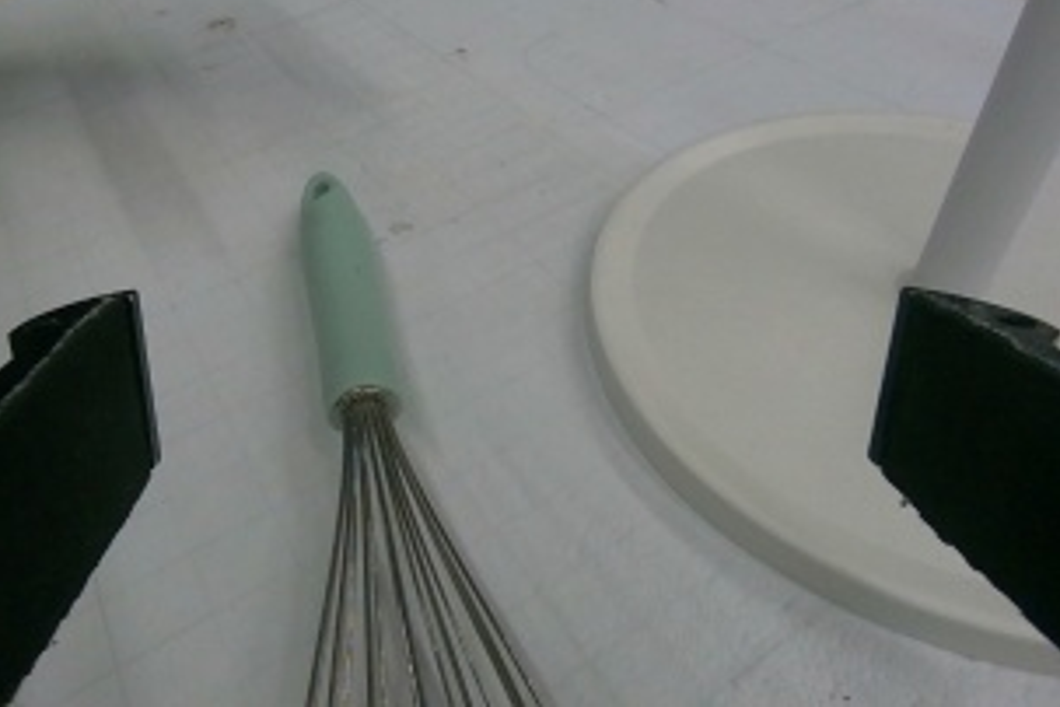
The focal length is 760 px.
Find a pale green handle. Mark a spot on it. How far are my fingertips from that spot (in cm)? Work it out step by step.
Where the fingertips would meet: at (489, 330), depth: about 11.2 cm
Pale green handle: at (341, 257), depth: about 24.9 cm
Ahead = object depth - fingertip depth = 24.9 - 11.2 = 13.7 cm
Right of the fingertips: about -3.8 cm
Down from the fingertips: about -1.6 cm
Total distance = sqrt(ahead^2 + right^2 + down^2) = sqrt(13.7^2 + (-3.8)^2 + (-1.6)^2) = 14.3 cm
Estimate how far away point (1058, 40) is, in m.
0.168
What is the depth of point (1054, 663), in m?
0.157
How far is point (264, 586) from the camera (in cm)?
19.3
